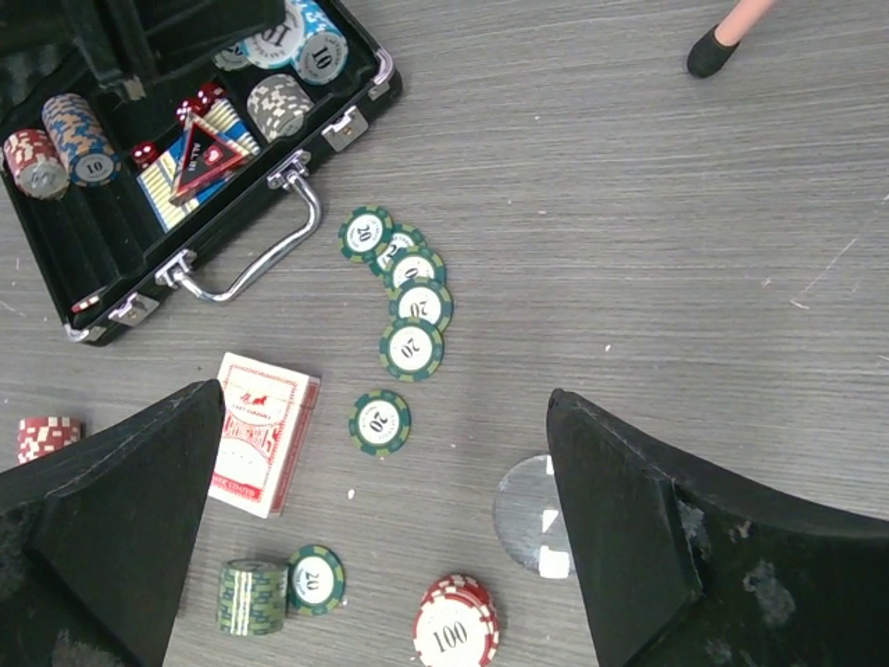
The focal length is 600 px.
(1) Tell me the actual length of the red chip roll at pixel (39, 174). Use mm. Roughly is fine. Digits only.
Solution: 56
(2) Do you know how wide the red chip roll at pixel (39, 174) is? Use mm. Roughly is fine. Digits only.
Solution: 38
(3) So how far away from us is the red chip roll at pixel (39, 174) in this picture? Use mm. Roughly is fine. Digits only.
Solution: 472
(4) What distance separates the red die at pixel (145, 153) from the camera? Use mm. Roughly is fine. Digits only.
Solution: 452
